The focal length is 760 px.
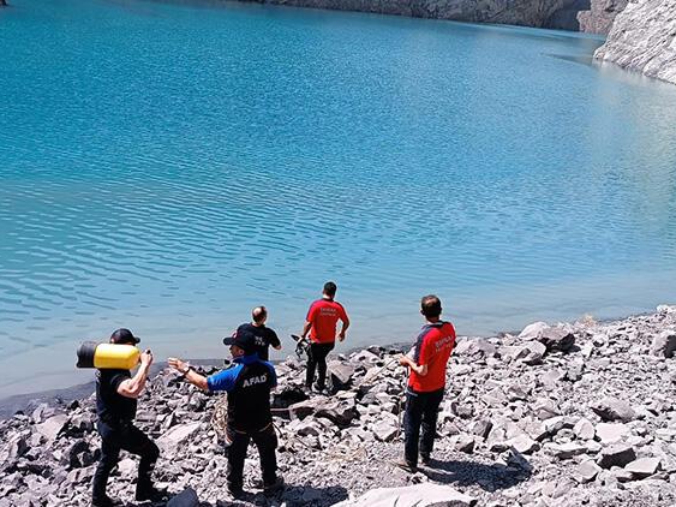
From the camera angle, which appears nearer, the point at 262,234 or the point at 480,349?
the point at 480,349

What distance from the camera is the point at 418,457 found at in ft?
26.8

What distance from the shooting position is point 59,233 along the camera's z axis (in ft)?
57.2

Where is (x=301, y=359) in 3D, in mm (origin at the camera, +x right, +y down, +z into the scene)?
(-578, 1700, 12175)

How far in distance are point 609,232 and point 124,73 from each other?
2793 cm

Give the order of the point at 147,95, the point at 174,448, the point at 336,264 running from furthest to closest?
1. the point at 147,95
2. the point at 336,264
3. the point at 174,448

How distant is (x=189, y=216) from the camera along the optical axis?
19599 millimetres

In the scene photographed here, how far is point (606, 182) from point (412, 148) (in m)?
7.50

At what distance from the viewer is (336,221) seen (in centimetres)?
2046

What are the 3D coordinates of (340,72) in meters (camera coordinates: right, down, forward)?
(0.15, -12.08, 50.94)

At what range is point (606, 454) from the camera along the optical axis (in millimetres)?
7579

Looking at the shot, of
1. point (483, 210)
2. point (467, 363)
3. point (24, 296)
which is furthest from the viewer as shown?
point (483, 210)

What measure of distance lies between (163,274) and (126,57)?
1382 inches

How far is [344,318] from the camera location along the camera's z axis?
10.9m

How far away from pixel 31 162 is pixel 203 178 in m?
5.23

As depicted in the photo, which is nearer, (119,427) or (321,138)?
(119,427)

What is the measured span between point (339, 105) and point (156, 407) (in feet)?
99.4

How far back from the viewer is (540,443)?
843 centimetres

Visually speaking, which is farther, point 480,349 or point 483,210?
point 483,210

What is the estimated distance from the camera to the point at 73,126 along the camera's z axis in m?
28.0

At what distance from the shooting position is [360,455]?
8.34 metres

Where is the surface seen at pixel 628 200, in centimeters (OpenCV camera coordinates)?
(994, -183, 2645)

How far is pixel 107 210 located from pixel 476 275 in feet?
30.9
